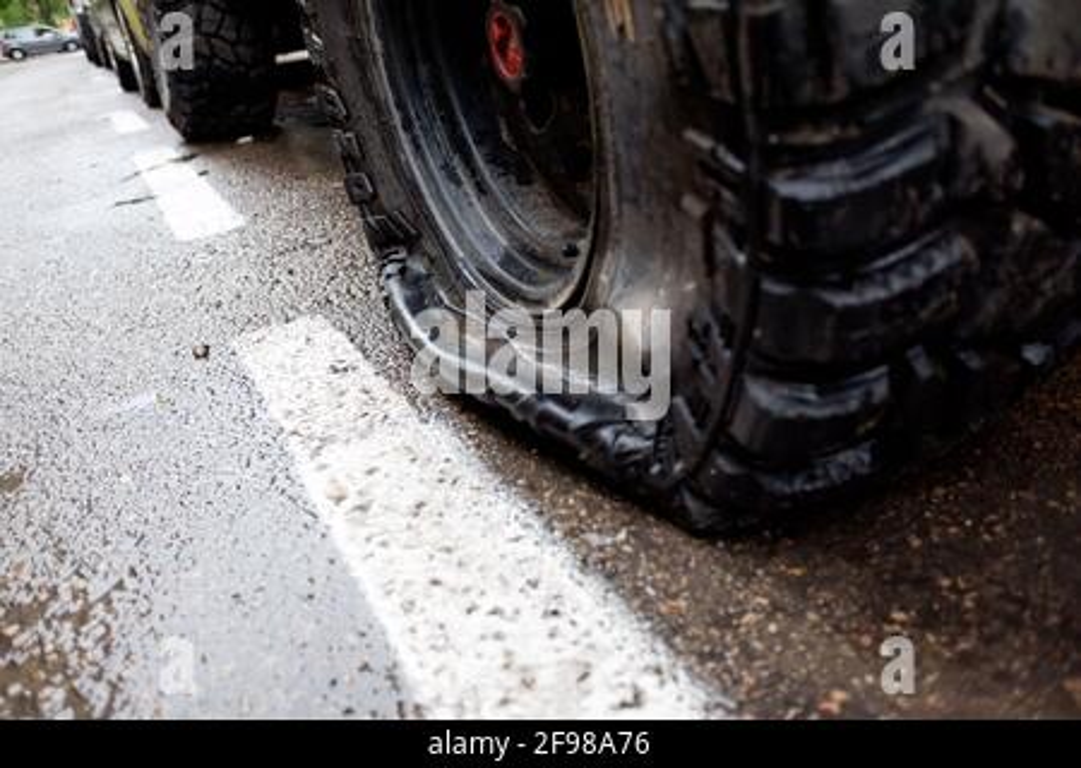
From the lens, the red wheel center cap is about 1.22 m away.
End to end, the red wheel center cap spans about 0.07 m.
